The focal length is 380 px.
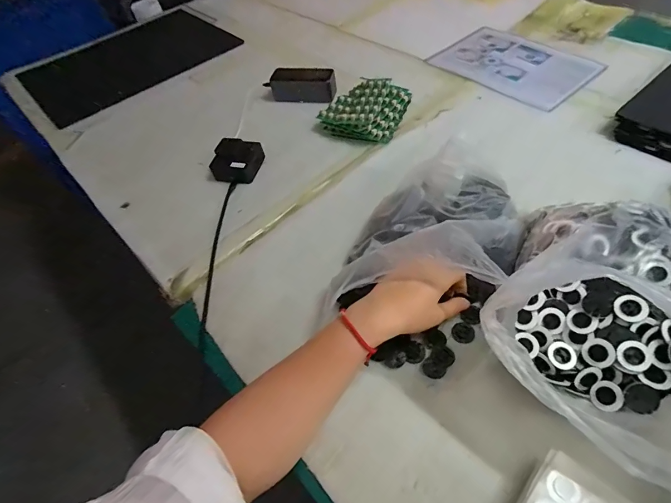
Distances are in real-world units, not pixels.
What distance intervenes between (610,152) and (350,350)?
547 millimetres

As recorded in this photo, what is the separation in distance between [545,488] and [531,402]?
8.6 cm

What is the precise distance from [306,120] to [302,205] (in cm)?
24.0

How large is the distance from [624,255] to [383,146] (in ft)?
1.37

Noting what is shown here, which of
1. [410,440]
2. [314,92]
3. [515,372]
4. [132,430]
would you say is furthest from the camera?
[314,92]

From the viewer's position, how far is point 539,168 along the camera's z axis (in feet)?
1.97

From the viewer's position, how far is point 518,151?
0.62 metres

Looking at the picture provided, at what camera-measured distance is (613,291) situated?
35.7cm

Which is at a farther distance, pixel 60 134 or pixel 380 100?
pixel 60 134

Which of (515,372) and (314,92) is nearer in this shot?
(515,372)

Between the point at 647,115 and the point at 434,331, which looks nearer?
the point at 434,331

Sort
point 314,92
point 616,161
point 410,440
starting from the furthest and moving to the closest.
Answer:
point 314,92 > point 616,161 > point 410,440

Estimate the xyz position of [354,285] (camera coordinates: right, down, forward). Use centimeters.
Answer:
(2.2, 3.7, 42.2)

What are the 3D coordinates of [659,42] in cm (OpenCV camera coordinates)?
(71.2, -46.1, 79.0)

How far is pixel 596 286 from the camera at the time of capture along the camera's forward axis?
36.7cm

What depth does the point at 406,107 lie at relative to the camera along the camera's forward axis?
2.390ft

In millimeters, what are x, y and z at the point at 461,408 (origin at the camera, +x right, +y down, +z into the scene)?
(136, 168, 398)

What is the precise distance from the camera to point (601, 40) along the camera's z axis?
0.79m

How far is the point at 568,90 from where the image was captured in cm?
69.8

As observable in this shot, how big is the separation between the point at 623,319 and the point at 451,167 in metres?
0.27

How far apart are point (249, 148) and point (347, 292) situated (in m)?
0.37

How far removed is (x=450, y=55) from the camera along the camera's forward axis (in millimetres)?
843

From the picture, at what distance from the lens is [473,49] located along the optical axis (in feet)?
2.73
